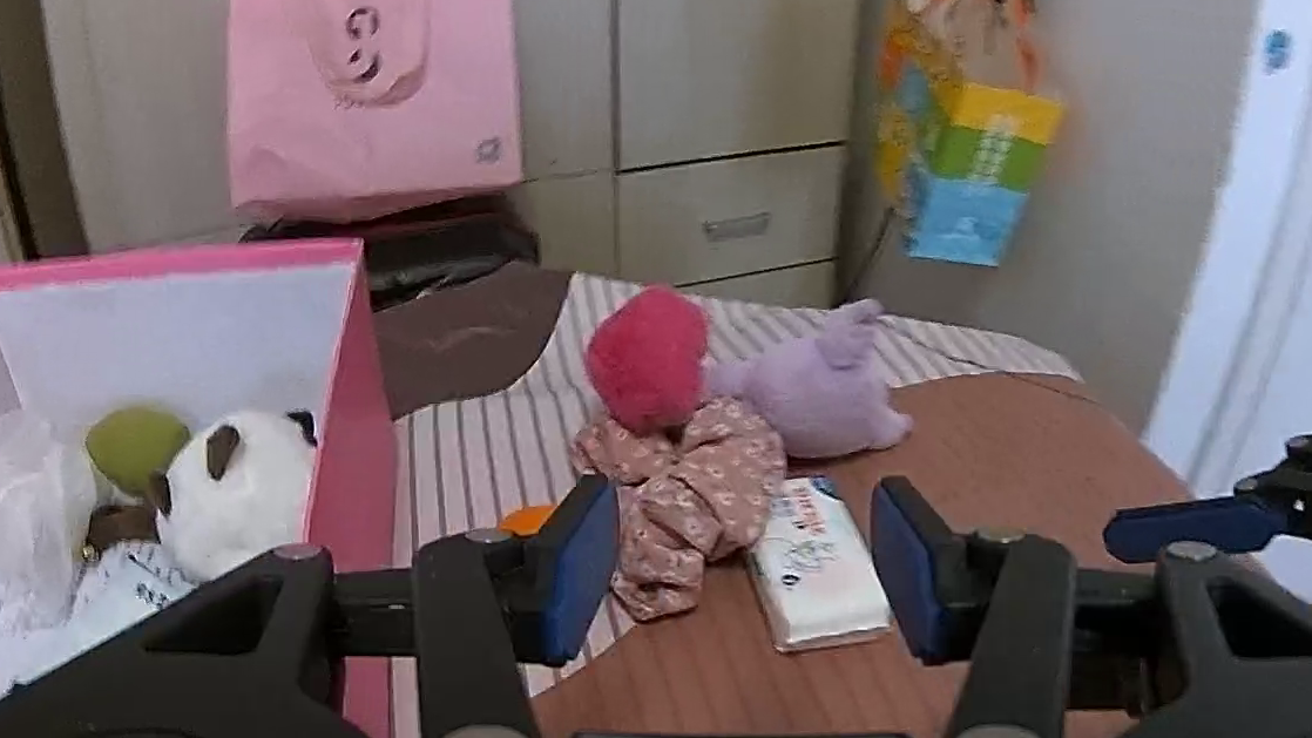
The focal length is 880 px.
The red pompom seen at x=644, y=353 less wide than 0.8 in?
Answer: No.
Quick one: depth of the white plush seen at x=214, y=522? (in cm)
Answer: 26.3 cm.
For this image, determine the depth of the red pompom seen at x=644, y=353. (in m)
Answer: 0.346 m.
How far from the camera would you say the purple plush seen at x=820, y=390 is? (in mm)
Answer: 361 mm.
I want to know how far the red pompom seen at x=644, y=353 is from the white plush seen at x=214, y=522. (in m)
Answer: 0.180 m.
